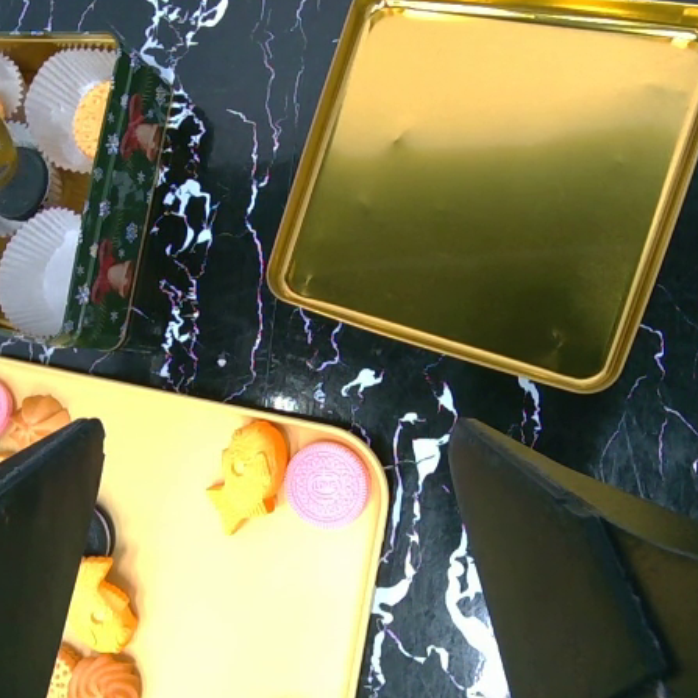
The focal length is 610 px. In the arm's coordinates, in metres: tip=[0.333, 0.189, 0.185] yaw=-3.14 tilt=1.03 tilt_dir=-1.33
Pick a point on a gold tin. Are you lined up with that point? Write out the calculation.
Gold tin: at (505, 138)
Spot straight below the gripper: (401, 427)
Gap right in the picture: about 0.056 m
Gap up in the picture: about 0.140 m
Picture right, in the arm's axes = (cos(yaw), sin(yaw)) = (cos(-3.14), sin(-3.14)) = (-1.000, -0.002)
Picture up, in the arm's axes = (-sin(yaw), cos(yaw)) = (0.002, -1.000)
Move = gap right * picture right + gap up * picture up = 0.056 * (-1.000, -0.002) + 0.140 * (0.002, -1.000) = (-0.056, -0.140) m
Goal = tip + move = (0.333, 0.189) + (-0.056, -0.140) = (0.277, 0.049) m
Distance to move = sqrt((-0.056)^2 + (-0.140)^2) = 0.151 m
Lined up (within 0.02 m)? 0.151 >= 0.02, so no
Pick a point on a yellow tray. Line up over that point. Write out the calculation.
Yellow tray: at (252, 614)
Spot straight below the gripper: (401, 427)
Gap right in the picture: about -0.082 m
Gap up in the picture: about -0.100 m
Picture right, in the arm's axes = (cos(yaw), sin(yaw)) = (cos(-3.14), sin(-3.14)) = (-1.000, -0.002)
Picture up, in the arm's axes = (-sin(yaw), cos(yaw)) = (0.002, -1.000)
Move = gap right * picture right + gap up * picture up = -0.082 * (-1.000, -0.002) + (-0.100) * (0.002, -1.000) = (0.082, 0.100) m
Goal = tip + move = (0.333, 0.189) + (0.082, 0.100) = (0.415, 0.289) m
Distance to move = sqrt(0.082^2 + 0.100^2) = 0.129 m
Lined up already (within 0.02 m)? 0.129 >= 0.02, so no
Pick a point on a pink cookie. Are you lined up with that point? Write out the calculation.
Pink cookie: at (325, 477)
Spot straight below the gripper: (401, 427)
Gap right in the picture: about -0.037 m
Gap up in the picture: about -0.025 m
Picture right, in the arm's axes = (cos(yaw), sin(yaw)) = (cos(-3.14), sin(-3.14)) = (-1.000, -0.002)
Picture up, in the arm's axes = (-sin(yaw), cos(yaw)) = (0.002, -1.000)
Move = gap right * picture right + gap up * picture up = -0.037 * (-1.000, -0.002) + (-0.025) * (0.002, -1.000) = (0.037, 0.025) m
Goal = tip + move = (0.333, 0.189) + (0.037, 0.025) = (0.370, 0.214) m
Distance to move = sqrt(0.037^2 + 0.025^2) = 0.045 m
Lined up (within 0.02 m)? 0.045 >= 0.02, so no
